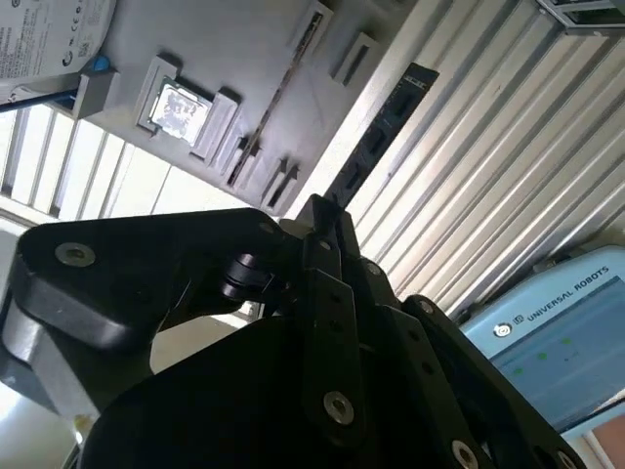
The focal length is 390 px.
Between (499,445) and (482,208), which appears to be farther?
(482,208)

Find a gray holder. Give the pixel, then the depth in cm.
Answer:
(226, 59), 27.4 cm

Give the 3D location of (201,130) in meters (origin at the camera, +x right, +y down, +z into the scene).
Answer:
(-0.083, -0.078, 0.289)

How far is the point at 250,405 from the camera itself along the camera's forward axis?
6.6 centimetres

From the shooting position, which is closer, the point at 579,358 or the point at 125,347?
the point at 125,347

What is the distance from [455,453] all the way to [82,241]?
78mm

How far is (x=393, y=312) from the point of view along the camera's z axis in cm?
9.6

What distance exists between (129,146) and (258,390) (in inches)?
11.63

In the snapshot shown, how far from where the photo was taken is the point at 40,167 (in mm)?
319

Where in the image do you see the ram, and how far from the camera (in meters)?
(376, 137), 0.144 meters

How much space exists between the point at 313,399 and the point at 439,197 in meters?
0.30

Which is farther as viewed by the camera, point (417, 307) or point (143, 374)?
point (417, 307)

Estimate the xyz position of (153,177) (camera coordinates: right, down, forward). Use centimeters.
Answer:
(-13.3, -4.8, 32.4)

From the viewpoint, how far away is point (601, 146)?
0.31 meters

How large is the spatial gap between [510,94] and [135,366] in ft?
1.05

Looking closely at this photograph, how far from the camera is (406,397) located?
0.07m

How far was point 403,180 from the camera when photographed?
32.7 cm

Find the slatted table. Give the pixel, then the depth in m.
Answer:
(488, 147), 0.313 m

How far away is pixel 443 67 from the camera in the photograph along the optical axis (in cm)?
28.5

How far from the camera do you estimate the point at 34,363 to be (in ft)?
0.22
